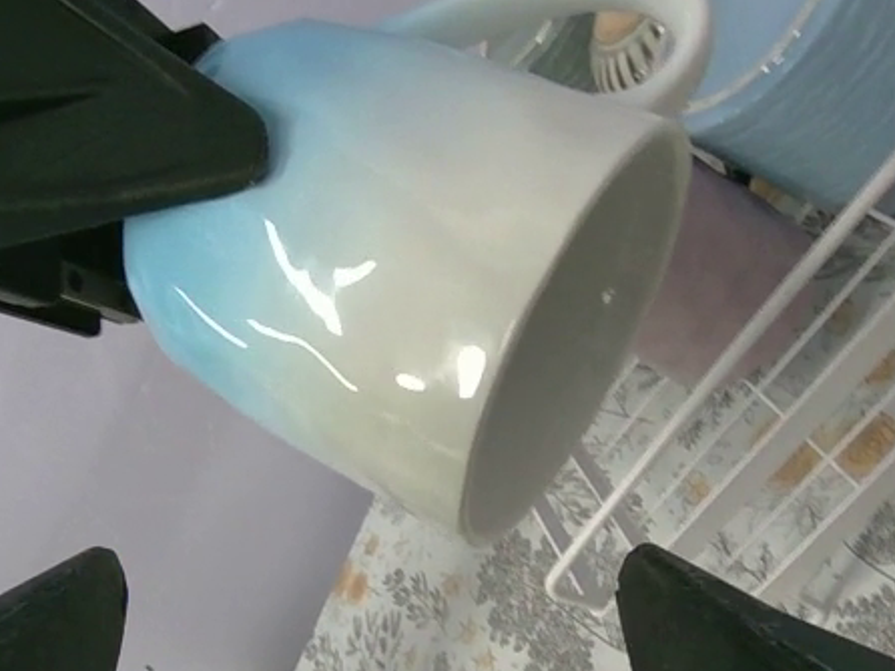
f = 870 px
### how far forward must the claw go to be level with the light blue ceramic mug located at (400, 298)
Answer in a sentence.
In the gripper's forward direction, the gap from the tips to the light blue ceramic mug located at (400, 298) measures 2.7 centimeters.

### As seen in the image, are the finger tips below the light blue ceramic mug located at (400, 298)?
Yes.

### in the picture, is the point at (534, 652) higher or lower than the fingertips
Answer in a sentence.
The point at (534, 652) is lower in the picture.

